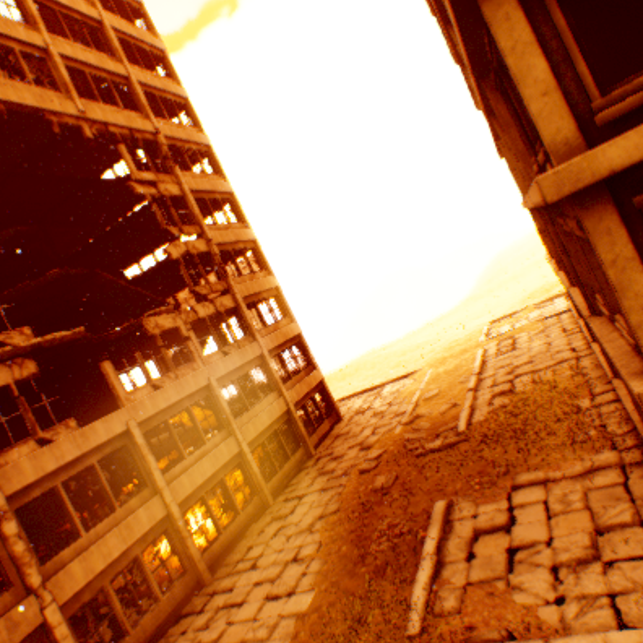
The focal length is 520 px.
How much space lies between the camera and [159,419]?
17.8 metres

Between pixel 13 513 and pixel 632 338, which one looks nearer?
pixel 632 338

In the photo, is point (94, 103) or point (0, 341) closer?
point (0, 341)

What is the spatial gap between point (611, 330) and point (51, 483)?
1373 centimetres

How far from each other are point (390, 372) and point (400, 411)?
19.6 meters

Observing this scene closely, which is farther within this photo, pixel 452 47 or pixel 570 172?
pixel 452 47

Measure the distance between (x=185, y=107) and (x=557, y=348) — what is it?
23314 mm

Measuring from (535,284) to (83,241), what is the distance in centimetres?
5159

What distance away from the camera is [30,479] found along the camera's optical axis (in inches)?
500

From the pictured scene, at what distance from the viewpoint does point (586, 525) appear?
11.0 meters

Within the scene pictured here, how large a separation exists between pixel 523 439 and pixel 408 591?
5766 millimetres

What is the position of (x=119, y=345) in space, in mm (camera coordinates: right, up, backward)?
(-9868, -1164, -24313)

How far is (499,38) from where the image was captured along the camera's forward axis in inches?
284

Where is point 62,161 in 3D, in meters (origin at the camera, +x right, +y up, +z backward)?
(-15.54, 9.50, -29.89)

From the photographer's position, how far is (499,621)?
9320mm

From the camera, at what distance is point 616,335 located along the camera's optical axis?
9.99m

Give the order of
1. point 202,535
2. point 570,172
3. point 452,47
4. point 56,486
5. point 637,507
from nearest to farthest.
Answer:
point 570,172 < point 637,507 < point 56,486 < point 452,47 < point 202,535

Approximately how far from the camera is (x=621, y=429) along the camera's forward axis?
14.4 meters

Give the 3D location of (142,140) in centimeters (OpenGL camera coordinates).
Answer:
(-858, 853, -2408)

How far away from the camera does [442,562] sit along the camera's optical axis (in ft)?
38.5

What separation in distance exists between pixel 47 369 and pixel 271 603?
1218 cm

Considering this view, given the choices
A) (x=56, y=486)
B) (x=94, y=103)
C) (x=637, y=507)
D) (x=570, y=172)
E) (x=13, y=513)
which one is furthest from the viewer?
(x=94, y=103)

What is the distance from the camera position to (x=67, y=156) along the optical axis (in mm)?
29637
